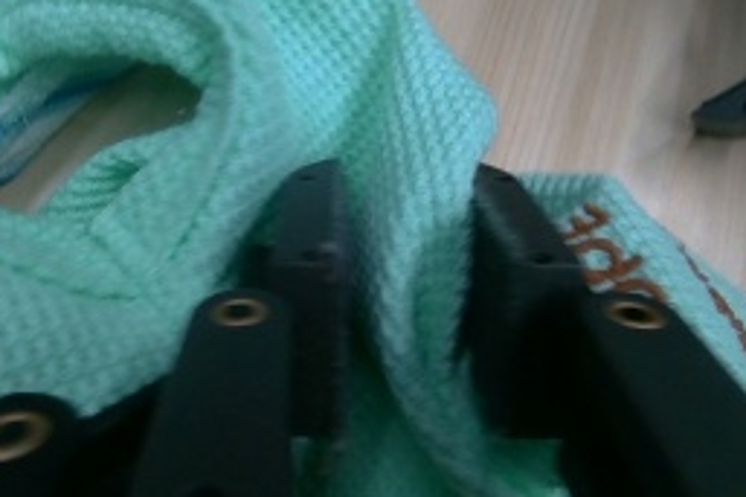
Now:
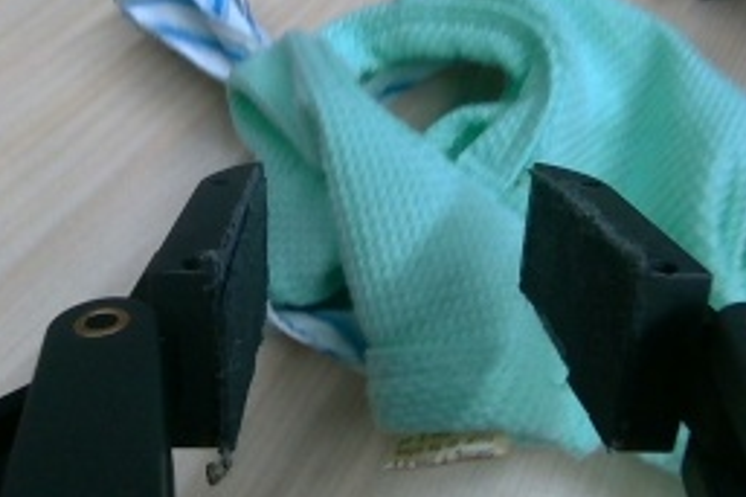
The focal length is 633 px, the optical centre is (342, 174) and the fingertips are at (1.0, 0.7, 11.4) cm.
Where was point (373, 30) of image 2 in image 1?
out of view
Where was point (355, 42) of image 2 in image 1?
out of view
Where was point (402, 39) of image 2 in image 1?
[28, 29]
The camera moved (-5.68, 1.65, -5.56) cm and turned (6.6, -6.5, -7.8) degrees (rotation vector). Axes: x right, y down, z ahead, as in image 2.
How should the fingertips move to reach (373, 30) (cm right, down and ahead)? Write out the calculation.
In image 1: out of view, so can't triangulate
Estimated depth: about 18.7 cm
Right of the camera = (x - centre x) * depth / focal length = (373 - 342) * 18.7 / 633 = 0.9 cm
Down from the camera = (y - centre y) * depth / focal length = (30 - 174) * 18.7 / 633 = -4.3 cm
From the fingertips = (right, down, depth) - fingertips = (0.9, -4.3, 18.7) - (1.0, 0.7, 11.4) = (-0.1, -5.0, 7.3) cm
Would the fingertips close on that exact spot? no
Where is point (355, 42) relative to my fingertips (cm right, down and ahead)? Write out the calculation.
In image 1: out of view, so can't triangulate
Estimated depth: about 18.7 cm
Right of the camera = (x - centre x) * depth / focal length = (355 - 342) * 18.7 / 633 = 0.4 cm
Down from the camera = (y - centre y) * depth / focal length = (42 - 174) * 18.7 / 633 = -3.9 cm
From the fingertips = (right, down, depth) - fingertips = (0.4, -3.9, 18.7) - (1.0, 0.7, 11.4) = (-0.6, -4.6, 7.3) cm
Would the fingertips close on that exact spot? no
